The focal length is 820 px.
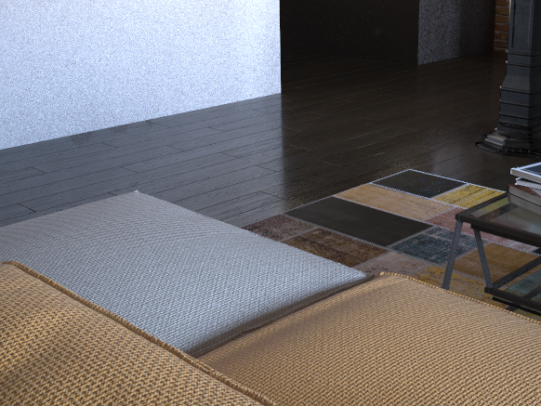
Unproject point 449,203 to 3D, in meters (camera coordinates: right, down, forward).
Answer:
(0.70, 0.00, 3.21)

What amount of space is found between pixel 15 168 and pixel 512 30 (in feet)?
7.96

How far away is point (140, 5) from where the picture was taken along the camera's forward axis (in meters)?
4.55

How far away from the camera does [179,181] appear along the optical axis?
3.60 meters

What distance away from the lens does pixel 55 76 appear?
4293 millimetres

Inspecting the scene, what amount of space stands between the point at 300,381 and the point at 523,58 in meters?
3.01

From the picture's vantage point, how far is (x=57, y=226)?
76.9 inches

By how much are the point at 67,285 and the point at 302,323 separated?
473 mm

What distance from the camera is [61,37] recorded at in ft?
14.0

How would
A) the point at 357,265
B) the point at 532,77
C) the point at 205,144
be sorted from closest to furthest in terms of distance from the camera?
the point at 357,265, the point at 532,77, the point at 205,144

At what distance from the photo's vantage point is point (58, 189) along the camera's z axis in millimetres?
3524

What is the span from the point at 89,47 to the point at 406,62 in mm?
2953

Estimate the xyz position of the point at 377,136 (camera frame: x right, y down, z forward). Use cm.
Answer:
(56, -35, 429)

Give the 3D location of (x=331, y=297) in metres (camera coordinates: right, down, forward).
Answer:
(0.12, 0.18, 1.58)

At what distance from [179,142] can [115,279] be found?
265 centimetres

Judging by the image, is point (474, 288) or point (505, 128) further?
point (505, 128)

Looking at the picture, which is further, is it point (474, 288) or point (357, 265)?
point (357, 265)

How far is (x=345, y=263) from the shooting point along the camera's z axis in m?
2.67

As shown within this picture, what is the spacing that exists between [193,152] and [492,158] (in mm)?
1434

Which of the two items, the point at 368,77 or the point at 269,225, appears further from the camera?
the point at 368,77

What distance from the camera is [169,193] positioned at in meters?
3.44

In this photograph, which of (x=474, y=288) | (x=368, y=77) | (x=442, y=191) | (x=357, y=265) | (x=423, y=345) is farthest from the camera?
(x=368, y=77)

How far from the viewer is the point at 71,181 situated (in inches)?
143
